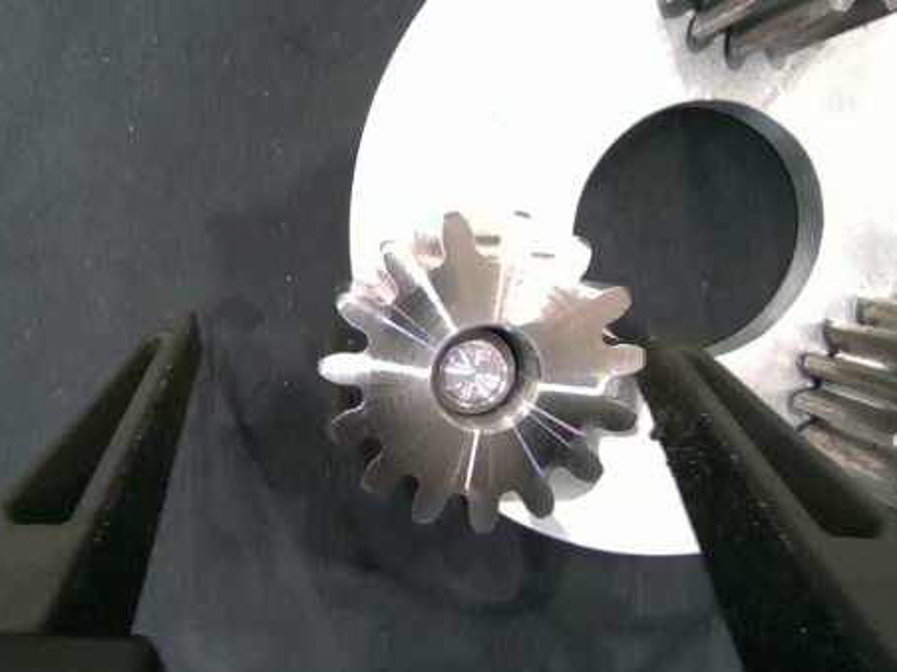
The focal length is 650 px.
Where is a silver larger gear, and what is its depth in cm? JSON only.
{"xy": [490, 368], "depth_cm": 10.3}
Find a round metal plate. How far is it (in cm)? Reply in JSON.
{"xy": [526, 80], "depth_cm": 11.7}
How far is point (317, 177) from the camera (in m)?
0.129
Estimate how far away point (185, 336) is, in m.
0.114
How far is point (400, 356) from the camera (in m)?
0.101
